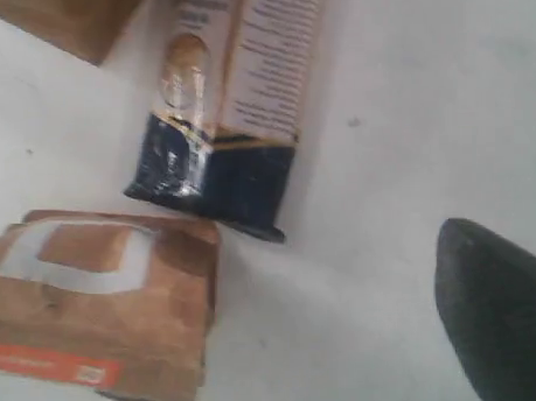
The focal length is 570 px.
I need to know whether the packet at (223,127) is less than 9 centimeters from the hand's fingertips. No.
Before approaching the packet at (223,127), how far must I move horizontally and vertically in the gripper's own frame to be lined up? 1.7 centimeters right and 4.7 centimeters down.
